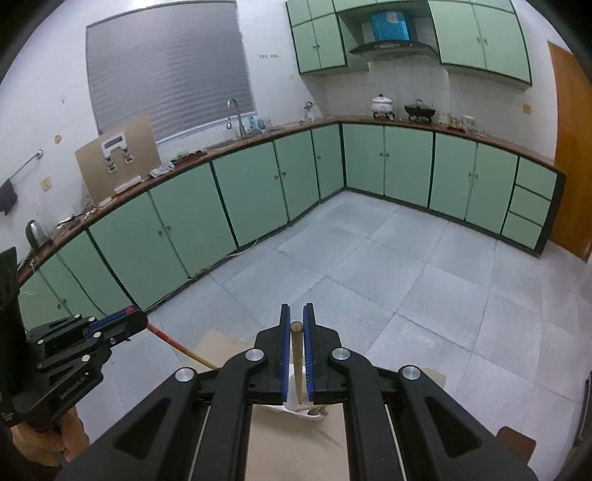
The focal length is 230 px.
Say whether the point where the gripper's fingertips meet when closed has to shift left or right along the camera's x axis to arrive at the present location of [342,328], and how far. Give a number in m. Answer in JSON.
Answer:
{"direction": "right", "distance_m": 0.231}

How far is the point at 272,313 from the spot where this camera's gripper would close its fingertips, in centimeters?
115.1

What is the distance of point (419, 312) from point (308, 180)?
1401mm

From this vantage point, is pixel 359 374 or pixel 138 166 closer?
pixel 359 374

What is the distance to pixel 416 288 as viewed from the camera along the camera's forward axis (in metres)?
1.198

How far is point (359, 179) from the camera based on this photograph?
219.6 centimetres

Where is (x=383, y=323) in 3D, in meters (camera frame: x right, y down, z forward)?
(0.443, 0.363, 1.063)

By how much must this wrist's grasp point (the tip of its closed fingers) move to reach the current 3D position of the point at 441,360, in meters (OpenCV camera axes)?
(0.681, 0.471, 0.689)

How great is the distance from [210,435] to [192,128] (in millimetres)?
2033

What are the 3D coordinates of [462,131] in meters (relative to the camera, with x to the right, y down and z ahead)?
(1.320, -0.965, 1.252)

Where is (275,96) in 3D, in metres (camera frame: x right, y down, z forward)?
(-0.214, -1.604, 1.933)

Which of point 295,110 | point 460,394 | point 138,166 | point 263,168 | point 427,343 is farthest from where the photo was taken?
point 295,110

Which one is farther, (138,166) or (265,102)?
(265,102)

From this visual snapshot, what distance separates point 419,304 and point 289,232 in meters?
1.151

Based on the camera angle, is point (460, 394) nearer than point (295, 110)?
Yes

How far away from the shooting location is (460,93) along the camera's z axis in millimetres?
1284

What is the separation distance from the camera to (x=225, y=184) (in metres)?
1.416

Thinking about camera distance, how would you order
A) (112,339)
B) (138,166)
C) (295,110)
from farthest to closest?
1. (295,110)
2. (138,166)
3. (112,339)

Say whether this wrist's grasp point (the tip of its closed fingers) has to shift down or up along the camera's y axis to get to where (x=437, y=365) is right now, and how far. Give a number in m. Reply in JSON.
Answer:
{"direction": "down", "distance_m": 0.485}

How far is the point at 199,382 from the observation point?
0.221 ft

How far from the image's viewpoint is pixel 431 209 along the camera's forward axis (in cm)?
177.2

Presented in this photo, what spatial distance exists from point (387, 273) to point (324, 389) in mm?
1386

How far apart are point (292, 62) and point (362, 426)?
2.798 metres

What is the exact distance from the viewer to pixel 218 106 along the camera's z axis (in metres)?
1.613

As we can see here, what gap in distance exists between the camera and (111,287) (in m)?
1.050

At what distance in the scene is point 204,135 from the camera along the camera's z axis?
165.2cm

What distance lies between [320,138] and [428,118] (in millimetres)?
1038
